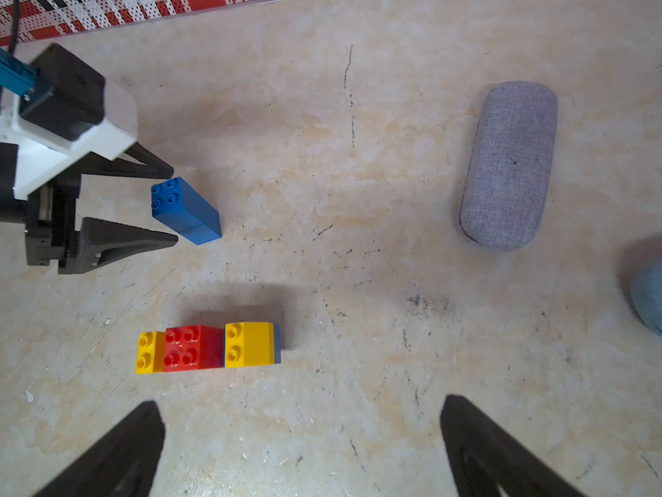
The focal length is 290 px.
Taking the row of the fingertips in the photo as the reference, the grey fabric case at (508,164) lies above it.
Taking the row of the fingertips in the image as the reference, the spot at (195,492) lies below it.
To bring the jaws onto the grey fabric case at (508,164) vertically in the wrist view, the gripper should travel 40 mm up.
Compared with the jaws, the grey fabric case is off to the right.
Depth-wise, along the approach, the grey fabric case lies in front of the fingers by 202 mm.
